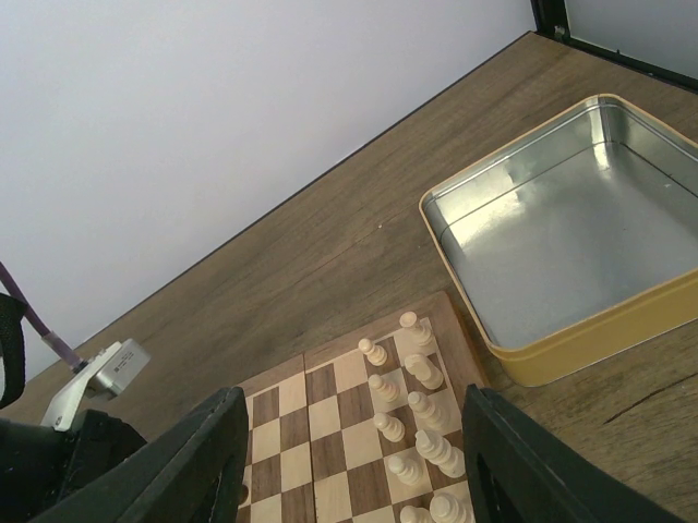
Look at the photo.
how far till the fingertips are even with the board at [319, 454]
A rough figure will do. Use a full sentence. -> The forward distance from the fingertips along the gripper's pointing direction to the board at [319, 454] is 6 in.
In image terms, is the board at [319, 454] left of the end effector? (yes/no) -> Yes
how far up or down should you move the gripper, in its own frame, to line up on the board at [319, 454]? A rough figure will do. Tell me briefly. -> The gripper should go 8 in down.
